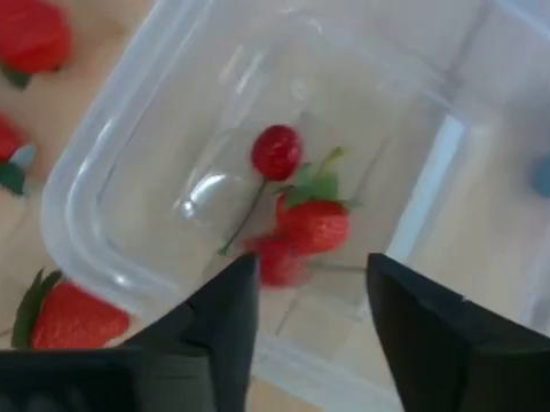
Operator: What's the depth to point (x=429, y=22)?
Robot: approximately 20.6 cm
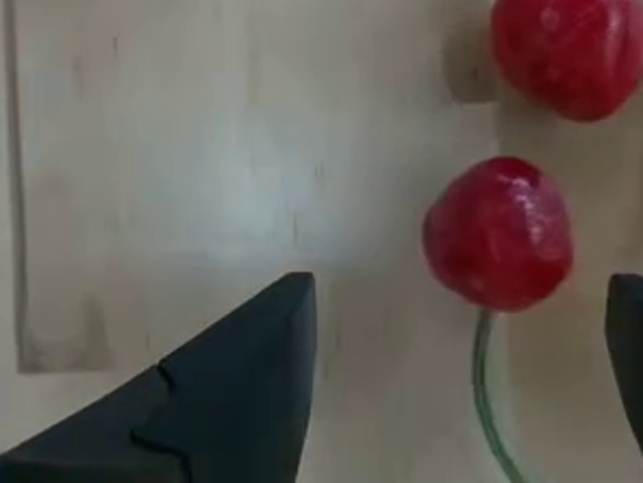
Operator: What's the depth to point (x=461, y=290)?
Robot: approximately 11.5 cm
